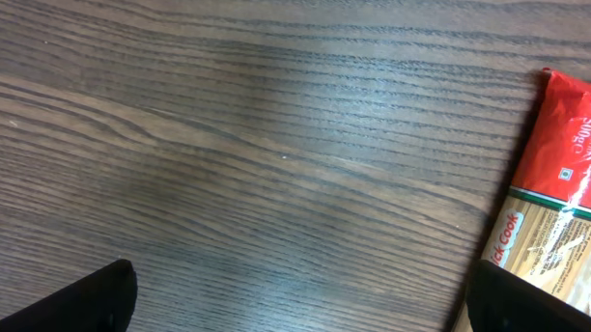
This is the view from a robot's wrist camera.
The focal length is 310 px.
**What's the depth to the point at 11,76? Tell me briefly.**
The depth of the point at 11,76 is 165 mm.

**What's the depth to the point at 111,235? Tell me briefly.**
The depth of the point at 111,235 is 178 mm.

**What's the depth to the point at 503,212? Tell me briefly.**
The depth of the point at 503,212 is 174 mm.

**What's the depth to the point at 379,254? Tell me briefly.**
The depth of the point at 379,254 is 185 mm.

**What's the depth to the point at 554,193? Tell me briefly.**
The depth of the point at 554,193 is 156 mm.

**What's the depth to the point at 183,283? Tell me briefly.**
The depth of the point at 183,283 is 184 mm.

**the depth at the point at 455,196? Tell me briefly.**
The range from the camera to the point at 455,196 is 181 mm.

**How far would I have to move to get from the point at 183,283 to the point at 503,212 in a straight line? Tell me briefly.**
The point at 503,212 lies at a distance from the point at 183,283 of about 188 mm.

